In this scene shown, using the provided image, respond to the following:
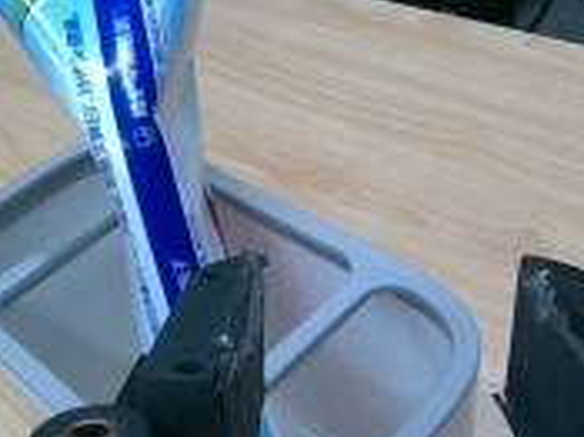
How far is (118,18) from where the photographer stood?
0.168 meters

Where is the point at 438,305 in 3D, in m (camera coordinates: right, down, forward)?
(0.033, 0.019, 0.158)

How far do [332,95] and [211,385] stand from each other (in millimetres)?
373

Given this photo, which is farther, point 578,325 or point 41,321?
point 41,321

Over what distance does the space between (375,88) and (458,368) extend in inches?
12.15

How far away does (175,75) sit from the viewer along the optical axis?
6.83 inches

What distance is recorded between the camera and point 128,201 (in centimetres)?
16.9

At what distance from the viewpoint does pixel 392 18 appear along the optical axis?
1.608 ft

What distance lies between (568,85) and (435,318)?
291mm

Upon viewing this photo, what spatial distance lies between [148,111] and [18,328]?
2.77 inches

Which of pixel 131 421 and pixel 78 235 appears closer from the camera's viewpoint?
pixel 131 421

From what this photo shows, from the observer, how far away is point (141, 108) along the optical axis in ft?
0.545

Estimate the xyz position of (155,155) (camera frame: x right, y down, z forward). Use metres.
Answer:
(-0.031, -0.014, 0.168)

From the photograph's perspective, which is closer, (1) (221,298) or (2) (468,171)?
(1) (221,298)

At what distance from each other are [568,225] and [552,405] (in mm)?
256

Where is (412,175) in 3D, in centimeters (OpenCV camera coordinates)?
(6.1, -2.1, 36.9)

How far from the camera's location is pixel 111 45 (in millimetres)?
167

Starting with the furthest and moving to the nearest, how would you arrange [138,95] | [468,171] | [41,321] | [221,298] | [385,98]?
[385,98]
[468,171]
[41,321]
[138,95]
[221,298]

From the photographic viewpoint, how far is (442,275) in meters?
0.316

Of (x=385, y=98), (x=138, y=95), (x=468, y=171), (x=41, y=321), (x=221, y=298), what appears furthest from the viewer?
(x=385, y=98)

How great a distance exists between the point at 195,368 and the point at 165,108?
103mm

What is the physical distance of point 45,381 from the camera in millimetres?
162

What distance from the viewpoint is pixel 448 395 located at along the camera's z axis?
0.459ft
